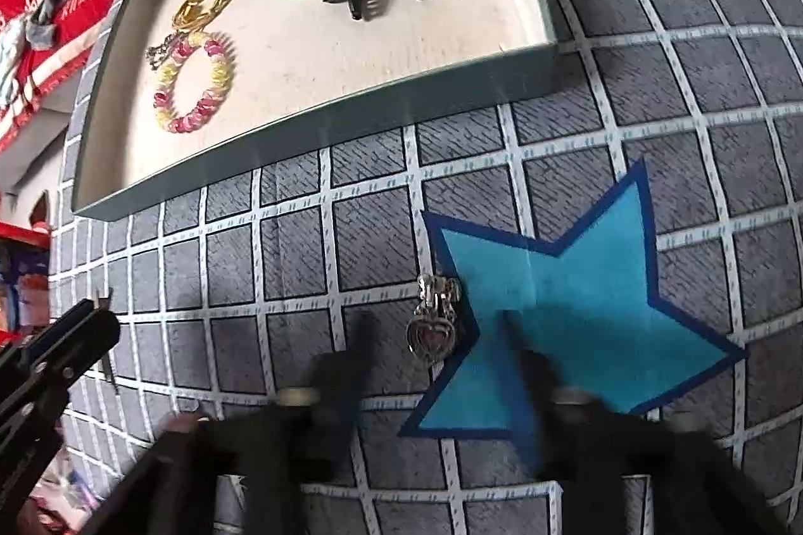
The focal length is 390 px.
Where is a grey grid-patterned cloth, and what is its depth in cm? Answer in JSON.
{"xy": [735, 45], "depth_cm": 12.5}
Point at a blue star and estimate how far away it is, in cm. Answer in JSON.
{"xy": [591, 308], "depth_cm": 13.0}
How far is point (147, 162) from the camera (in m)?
0.201
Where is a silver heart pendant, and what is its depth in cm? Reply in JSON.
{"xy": [429, 334], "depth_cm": 14.3}
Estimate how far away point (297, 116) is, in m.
0.131
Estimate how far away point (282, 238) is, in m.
0.166
